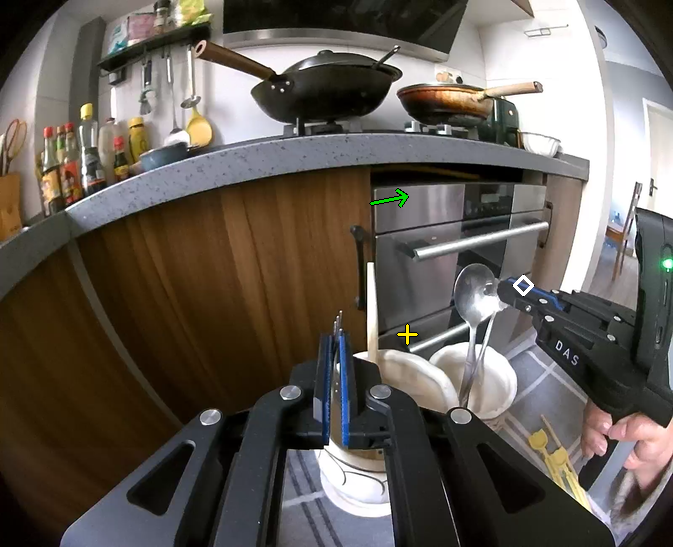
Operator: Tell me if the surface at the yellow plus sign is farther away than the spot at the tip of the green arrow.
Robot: Yes
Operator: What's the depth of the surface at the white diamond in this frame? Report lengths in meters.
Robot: 0.173 meters
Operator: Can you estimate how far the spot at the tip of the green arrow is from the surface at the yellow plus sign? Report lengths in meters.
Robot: 0.296 meters
